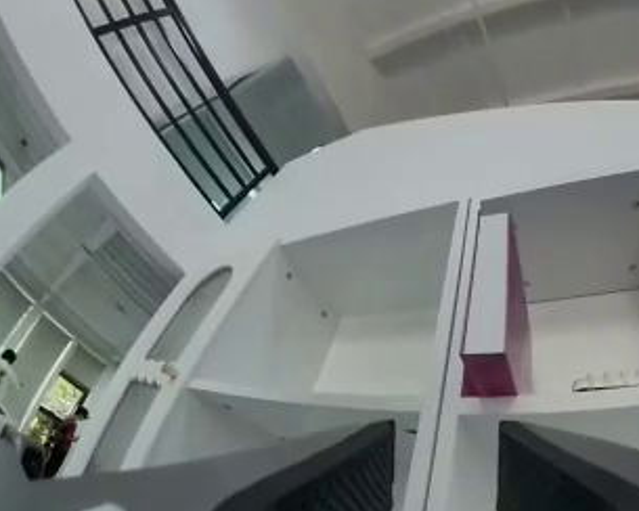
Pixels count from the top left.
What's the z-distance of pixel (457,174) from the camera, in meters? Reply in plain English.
The camera is 1.02 metres from pixel (457,174).

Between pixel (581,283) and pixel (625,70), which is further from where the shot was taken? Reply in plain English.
That's pixel (625,70).

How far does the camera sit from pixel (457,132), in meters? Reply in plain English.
Estimated at 1.35 metres.

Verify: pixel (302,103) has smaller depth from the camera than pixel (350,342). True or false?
False.

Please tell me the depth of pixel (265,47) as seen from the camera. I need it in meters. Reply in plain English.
About 3.33 metres from the camera.

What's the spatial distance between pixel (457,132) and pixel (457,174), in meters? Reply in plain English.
It's about 0.48 metres.

